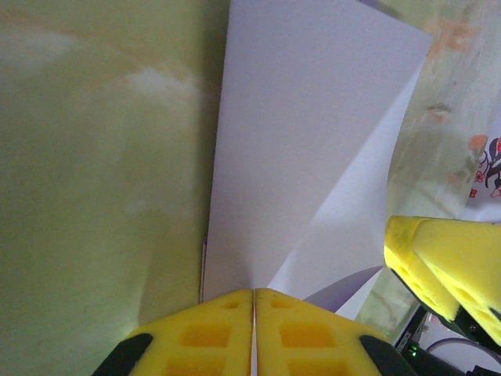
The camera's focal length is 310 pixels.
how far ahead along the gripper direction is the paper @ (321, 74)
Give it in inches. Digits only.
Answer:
0.9
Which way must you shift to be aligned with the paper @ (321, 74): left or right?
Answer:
right
